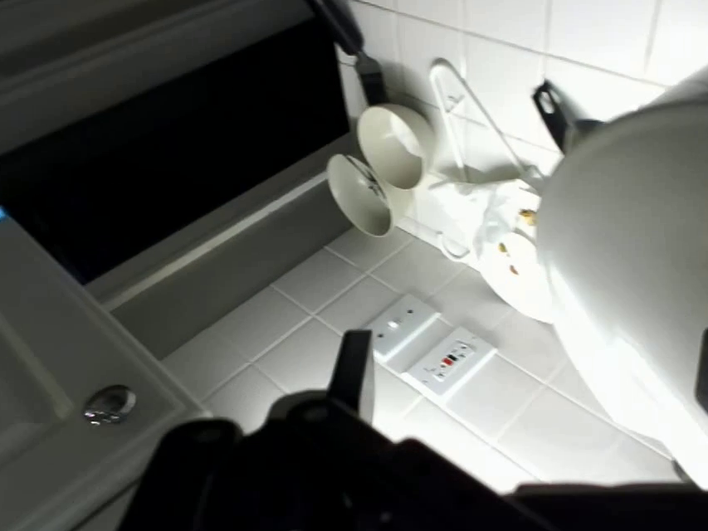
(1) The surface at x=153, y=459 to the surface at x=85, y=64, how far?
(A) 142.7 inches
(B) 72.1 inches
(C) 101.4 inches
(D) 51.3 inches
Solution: B
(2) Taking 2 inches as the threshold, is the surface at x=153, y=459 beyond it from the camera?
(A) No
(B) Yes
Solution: B
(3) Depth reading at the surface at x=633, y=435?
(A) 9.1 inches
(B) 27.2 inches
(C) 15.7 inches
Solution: B
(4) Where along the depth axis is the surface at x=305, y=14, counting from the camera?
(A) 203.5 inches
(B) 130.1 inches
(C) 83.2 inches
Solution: C
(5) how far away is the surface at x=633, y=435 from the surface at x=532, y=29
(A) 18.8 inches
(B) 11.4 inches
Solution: A
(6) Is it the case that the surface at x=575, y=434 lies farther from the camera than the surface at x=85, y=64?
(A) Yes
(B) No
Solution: B
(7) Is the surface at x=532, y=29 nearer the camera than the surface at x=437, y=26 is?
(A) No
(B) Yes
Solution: B
